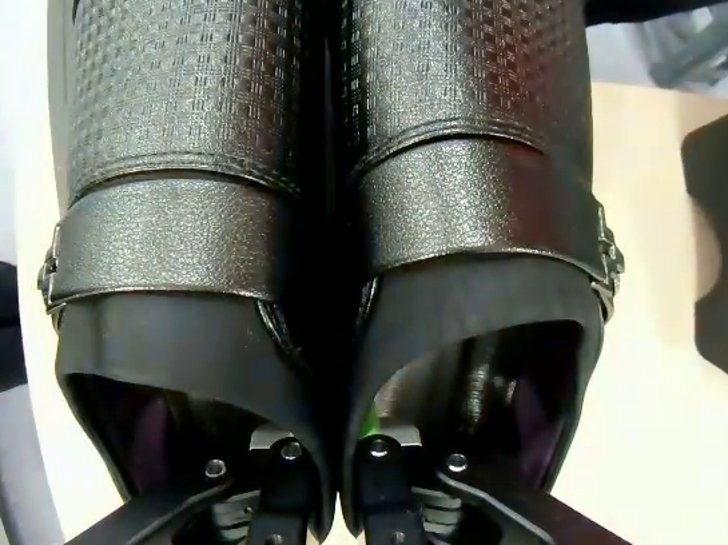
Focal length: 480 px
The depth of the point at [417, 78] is 100 millimetres.
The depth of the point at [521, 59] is 101 millimetres.
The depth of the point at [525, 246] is 93 millimetres.
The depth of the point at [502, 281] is 91 millimetres.
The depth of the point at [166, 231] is 88 millimetres.
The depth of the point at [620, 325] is 301 millimetres.
